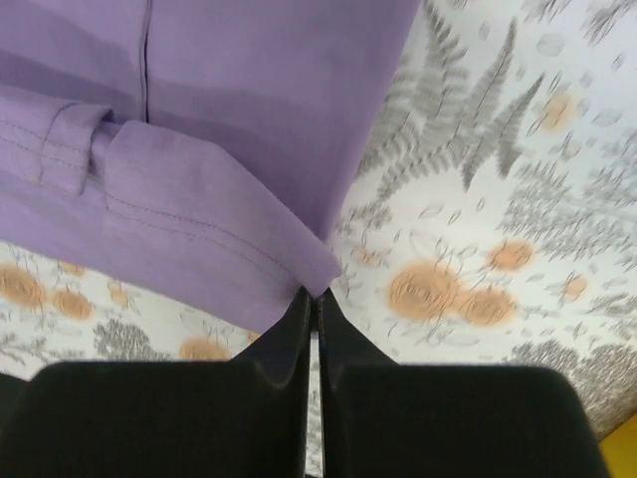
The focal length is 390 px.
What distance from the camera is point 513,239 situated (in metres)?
0.22

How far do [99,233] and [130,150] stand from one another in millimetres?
54

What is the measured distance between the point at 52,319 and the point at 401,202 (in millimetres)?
279

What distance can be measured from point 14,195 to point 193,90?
104mm

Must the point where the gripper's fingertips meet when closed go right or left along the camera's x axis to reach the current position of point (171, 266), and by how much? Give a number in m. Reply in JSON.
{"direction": "left", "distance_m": 0.071}

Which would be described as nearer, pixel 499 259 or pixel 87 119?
pixel 87 119

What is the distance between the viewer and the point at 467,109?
0.611 ft

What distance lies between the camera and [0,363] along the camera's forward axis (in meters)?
0.34

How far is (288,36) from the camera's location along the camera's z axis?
17.3 cm

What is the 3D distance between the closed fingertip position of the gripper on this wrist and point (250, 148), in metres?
0.09

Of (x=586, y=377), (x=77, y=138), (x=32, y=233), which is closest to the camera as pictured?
(x=77, y=138)

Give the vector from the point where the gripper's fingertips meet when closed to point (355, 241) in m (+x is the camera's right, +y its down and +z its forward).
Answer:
(0.023, -0.020, 0.082)

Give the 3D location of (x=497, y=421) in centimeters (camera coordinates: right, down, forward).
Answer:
(1.4, 1.4, 3.1)

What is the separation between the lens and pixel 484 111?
0.610 ft

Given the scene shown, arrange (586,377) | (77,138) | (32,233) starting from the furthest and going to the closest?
(586,377) → (32,233) → (77,138)

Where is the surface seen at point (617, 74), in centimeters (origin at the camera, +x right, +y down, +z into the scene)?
(13.2, -7.5, 17.1)

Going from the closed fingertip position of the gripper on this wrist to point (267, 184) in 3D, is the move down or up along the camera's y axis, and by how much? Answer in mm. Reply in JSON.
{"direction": "up", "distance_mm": 49}

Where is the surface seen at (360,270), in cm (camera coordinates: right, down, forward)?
(2.6, 1.7, 24.2)

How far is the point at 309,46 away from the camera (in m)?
0.17

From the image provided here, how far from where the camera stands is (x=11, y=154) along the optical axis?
0.17m

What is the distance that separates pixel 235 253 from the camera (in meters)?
0.16

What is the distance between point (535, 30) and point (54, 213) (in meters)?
0.24

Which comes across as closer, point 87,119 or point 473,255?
point 87,119

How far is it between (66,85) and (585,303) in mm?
312

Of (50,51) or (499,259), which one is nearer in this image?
(50,51)

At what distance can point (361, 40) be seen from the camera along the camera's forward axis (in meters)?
0.17
